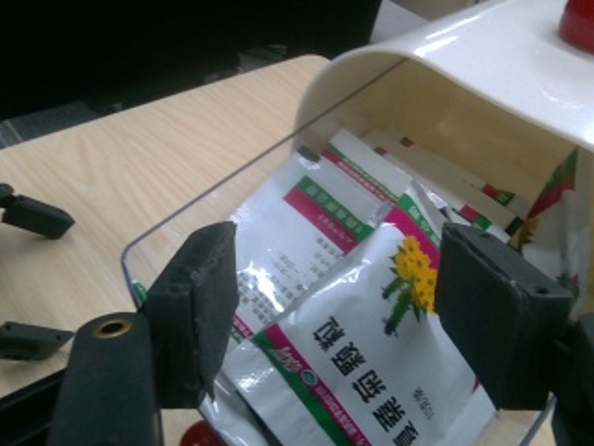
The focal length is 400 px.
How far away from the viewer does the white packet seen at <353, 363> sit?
102 millimetres
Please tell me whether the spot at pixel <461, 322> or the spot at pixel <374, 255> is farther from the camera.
the spot at pixel <374, 255>
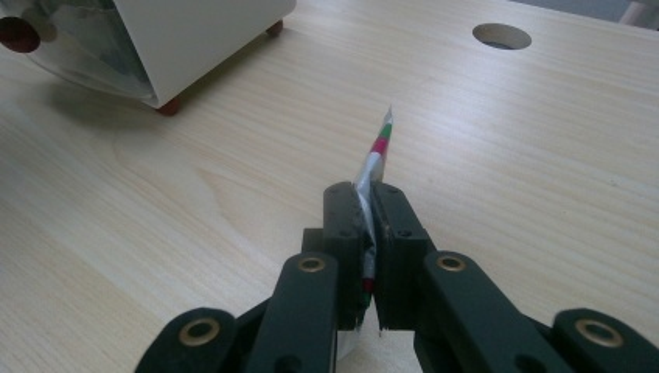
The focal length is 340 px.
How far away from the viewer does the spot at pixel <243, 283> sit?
148 millimetres
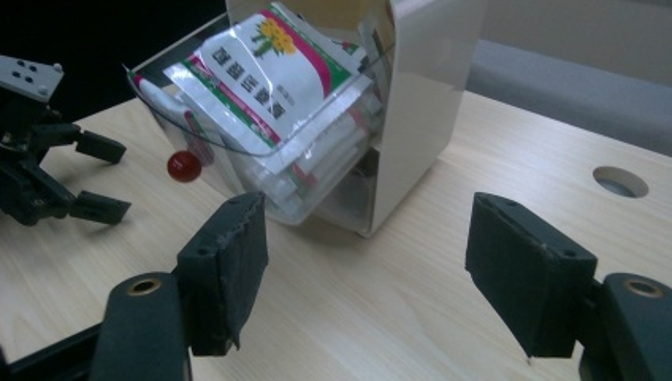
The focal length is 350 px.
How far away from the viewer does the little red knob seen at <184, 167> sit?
179 millimetres
